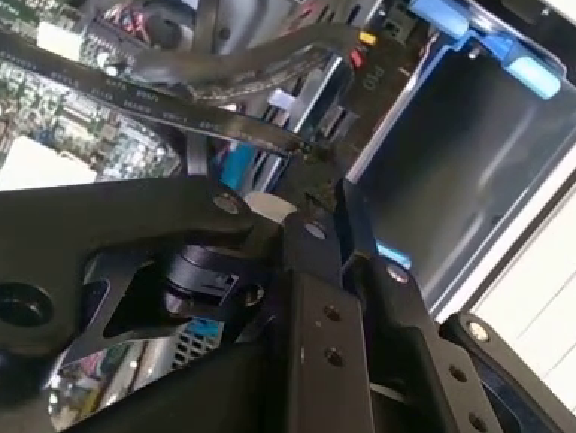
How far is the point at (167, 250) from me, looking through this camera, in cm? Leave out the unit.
10.0
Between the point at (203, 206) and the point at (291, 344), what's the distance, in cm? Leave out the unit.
3.6
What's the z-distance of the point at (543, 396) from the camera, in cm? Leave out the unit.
10.3
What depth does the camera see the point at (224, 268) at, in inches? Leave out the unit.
4.3
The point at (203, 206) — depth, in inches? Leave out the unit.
4.2
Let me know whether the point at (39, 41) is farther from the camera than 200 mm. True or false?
true
